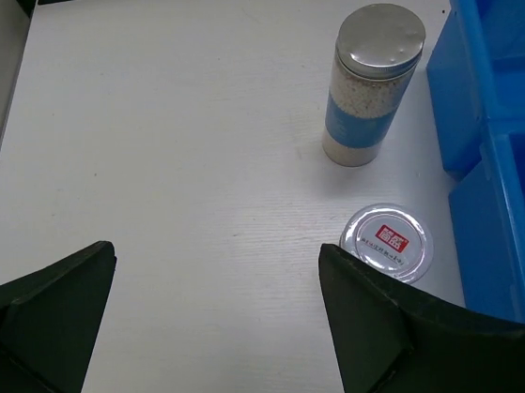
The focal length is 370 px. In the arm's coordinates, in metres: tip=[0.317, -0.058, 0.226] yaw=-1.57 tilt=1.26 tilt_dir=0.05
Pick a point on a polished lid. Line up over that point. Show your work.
Polished lid: at (381, 35)
Going straight down, the gripper lands at: (254, 309)
Error right in the picture ≈ 0.102 m
Error up in the picture ≈ 0.165 m
Picture right, in the arm's axes = (cos(yaw), sin(yaw)) = (cos(-1.57), sin(-1.57)) = (0.001, -1.000)
Picture up, in the arm's axes = (-sin(yaw), cos(yaw)) = (1.000, 0.001)
Move = error right * picture right + error up * picture up = 0.102 * (0.001, -1.000) + 0.165 * (1.000, 0.001) = (0.165, -0.102) m
Goal = tip + move = (0.317, -0.058) + (0.165, -0.102) = (0.482, -0.160) m
Length of the move = sqrt(0.165^2 + (-0.102)^2) = 0.194 m
Lined up to begin with (within 0.02 m)? 0.194 >= 0.02, so no
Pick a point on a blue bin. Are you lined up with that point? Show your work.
Blue bin: at (482, 63)
Going straight down, the gripper lands at: (254, 309)
Error right in the picture ≈ 0.182 m
Error up in the picture ≈ 0.165 m
Picture right, in the arm's axes = (cos(yaw), sin(yaw)) = (cos(-1.57), sin(-1.57)) = (0.001, -1.000)
Picture up, in the arm's axes = (-sin(yaw), cos(yaw)) = (1.000, 0.001)
Move = error right * picture right + error up * picture up = 0.182 * (0.001, -1.000) + 0.165 * (1.000, 0.001) = (0.165, -0.182) m
Goal = tip + move = (0.317, -0.058) + (0.165, -0.182) = (0.482, -0.240) m
Length of the move = sqrt(0.165^2 + (-0.182)^2) = 0.246 m
Lined up (within 0.02 m)? 0.246 >= 0.02, so no
